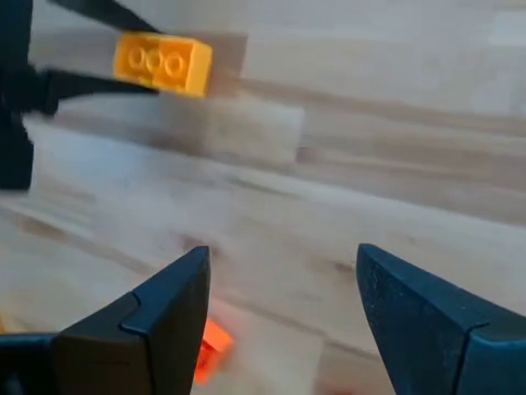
camera-to-yellow studded plastic brick at (162, 61) distance - 22.1cm.
the yellow studded plastic brick at (162, 61) est. width - 3.2cm.
sensor-to-orange block at (218, 341) distance - 24.1cm.
length of the yellow studded plastic brick at (162, 61) - 6.1cm.
